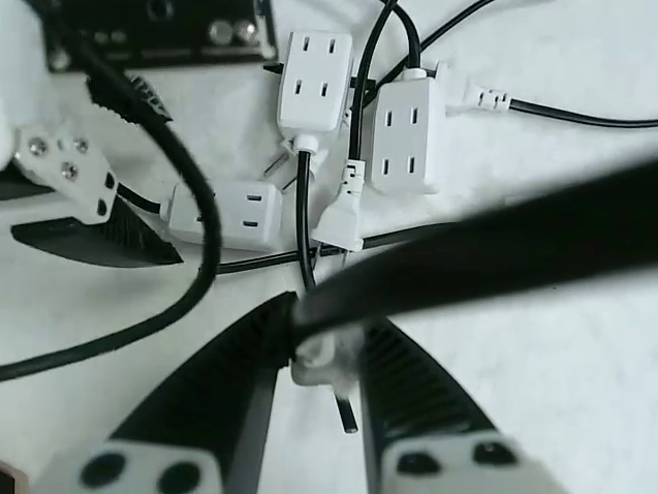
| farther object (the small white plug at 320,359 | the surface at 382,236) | the surface at 382,236 |
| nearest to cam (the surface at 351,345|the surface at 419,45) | the surface at 351,345 |
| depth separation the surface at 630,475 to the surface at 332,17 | 2 inches |
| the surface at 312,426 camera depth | 8 inches |
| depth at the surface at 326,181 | 9 inches |
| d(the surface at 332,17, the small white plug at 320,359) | 8 inches |
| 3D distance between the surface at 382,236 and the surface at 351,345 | 4 inches |
